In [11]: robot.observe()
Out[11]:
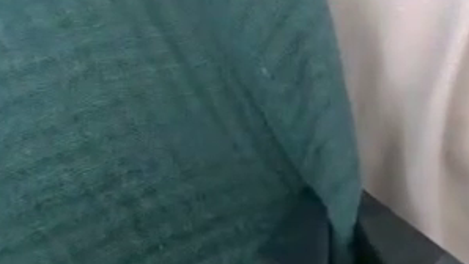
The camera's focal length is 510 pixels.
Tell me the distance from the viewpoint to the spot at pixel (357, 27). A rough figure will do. 11 centimeters
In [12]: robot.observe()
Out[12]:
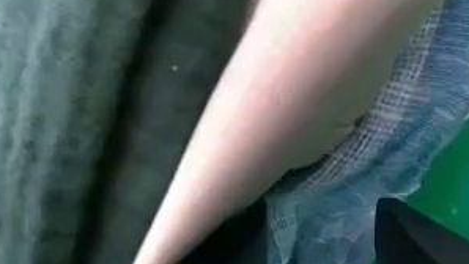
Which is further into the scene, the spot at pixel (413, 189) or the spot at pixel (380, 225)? The spot at pixel (413, 189)
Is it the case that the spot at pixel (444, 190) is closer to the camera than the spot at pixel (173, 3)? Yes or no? No
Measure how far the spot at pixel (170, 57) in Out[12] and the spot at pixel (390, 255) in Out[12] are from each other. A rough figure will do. 6 centimeters
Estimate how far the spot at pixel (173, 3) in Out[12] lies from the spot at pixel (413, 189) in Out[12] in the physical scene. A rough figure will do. 9 centimeters
